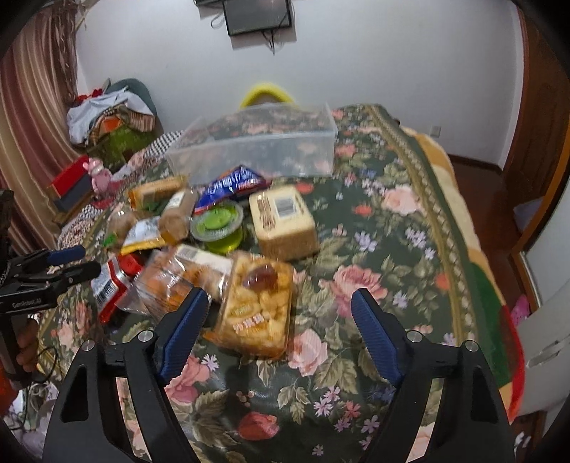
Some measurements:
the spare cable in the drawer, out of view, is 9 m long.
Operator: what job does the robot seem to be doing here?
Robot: it seems to be picking up packaged items from a pile, maybe to sort them or put them in the bin.
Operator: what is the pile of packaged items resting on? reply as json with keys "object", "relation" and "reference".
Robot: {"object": "pile of packaged items", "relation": "on", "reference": "floral tablecloth"}
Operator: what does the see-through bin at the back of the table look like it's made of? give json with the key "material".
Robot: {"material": "clear plastic"}
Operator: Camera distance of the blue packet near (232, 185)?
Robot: Depth: 25.5 cm.
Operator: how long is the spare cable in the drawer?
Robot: the spare cable is 9 m long.
